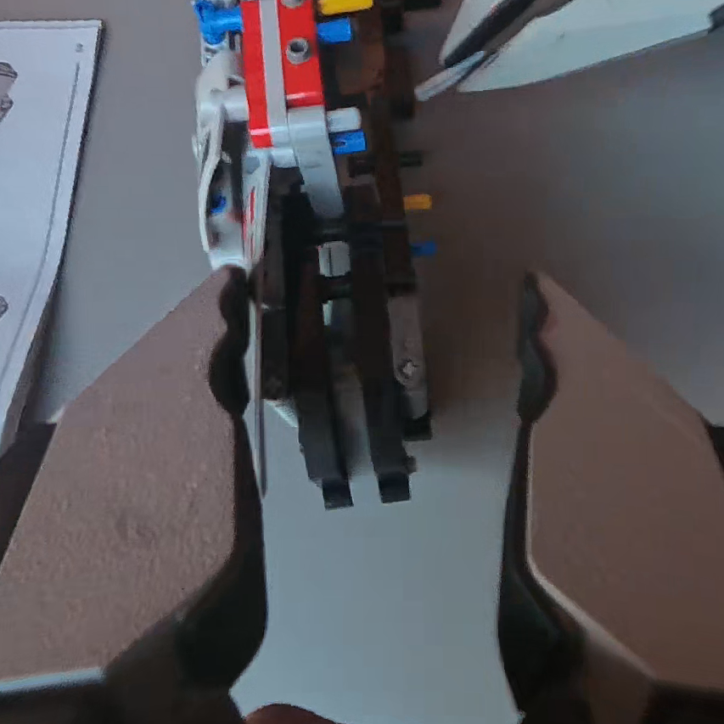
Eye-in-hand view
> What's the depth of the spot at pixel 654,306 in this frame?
22.1 cm
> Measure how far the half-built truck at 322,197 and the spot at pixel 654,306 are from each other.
12.3 cm
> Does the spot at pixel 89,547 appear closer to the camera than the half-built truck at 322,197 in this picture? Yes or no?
yes
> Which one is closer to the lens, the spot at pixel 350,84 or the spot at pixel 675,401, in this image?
the spot at pixel 675,401
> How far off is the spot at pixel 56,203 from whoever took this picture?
24.7 cm
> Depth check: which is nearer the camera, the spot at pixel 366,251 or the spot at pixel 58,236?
the spot at pixel 366,251
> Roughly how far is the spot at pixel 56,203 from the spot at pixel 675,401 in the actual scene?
22.5 cm
